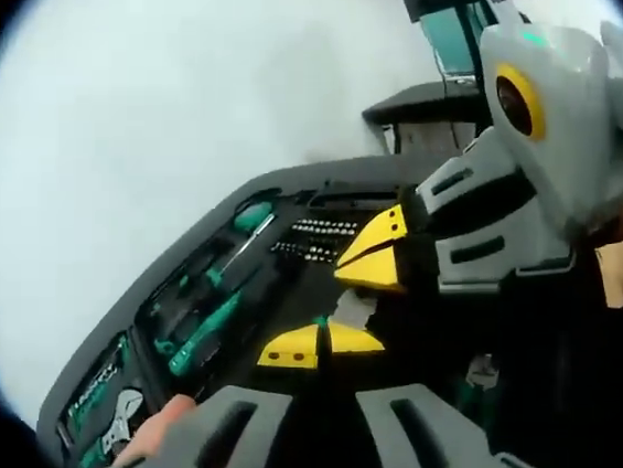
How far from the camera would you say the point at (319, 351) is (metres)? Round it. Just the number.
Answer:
0.08
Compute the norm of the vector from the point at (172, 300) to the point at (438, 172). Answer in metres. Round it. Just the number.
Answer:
0.29
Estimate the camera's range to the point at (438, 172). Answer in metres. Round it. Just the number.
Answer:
0.12
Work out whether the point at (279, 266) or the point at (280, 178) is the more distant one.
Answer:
point at (280, 178)
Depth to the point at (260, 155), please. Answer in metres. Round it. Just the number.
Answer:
0.66
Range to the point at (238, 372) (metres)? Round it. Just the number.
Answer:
0.13
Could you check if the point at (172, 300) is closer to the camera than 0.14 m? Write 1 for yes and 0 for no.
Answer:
0
